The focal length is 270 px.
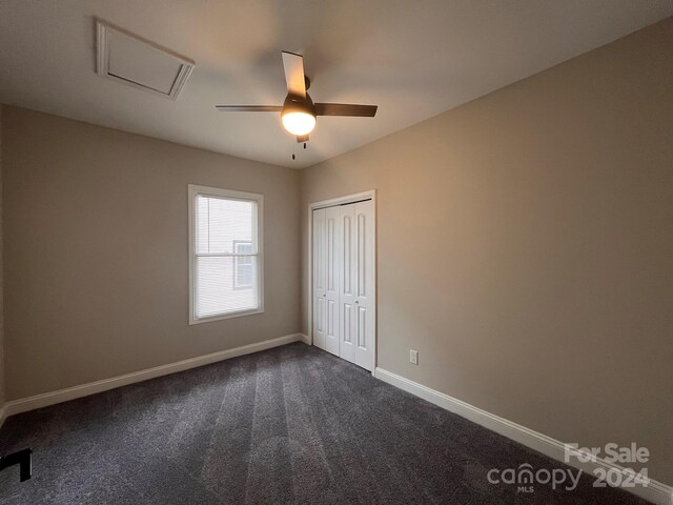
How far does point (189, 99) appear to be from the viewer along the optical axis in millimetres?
2361

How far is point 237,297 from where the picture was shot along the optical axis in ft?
12.5

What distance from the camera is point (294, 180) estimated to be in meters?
4.38

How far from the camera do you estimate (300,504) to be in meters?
1.57

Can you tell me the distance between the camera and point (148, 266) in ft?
10.3

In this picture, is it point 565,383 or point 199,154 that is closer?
point 565,383

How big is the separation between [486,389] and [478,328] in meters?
0.50

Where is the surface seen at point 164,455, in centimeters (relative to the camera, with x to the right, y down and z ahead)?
(-125, 147, 196)

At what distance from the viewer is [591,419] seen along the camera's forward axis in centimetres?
179

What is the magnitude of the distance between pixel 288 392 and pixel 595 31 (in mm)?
3652

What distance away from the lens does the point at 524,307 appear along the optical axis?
2.08 m

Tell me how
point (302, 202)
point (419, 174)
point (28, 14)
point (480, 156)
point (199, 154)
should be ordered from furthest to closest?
point (302, 202) → point (199, 154) → point (419, 174) → point (480, 156) → point (28, 14)

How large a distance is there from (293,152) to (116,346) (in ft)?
10.0

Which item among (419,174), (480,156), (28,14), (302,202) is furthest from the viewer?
(302,202)

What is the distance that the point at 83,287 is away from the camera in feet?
9.02

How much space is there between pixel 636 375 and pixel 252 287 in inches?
151

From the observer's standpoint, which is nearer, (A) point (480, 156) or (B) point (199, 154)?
(A) point (480, 156)

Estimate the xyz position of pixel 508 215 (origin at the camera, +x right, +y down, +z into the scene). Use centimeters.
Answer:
(137, -30, 216)

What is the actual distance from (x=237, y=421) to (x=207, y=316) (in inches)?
61.7

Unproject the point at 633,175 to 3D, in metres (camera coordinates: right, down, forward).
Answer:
(1.80, -0.47, 1.64)

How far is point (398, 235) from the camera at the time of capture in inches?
117

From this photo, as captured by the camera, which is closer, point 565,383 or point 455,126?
point 565,383

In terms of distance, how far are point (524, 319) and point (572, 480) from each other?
102 centimetres
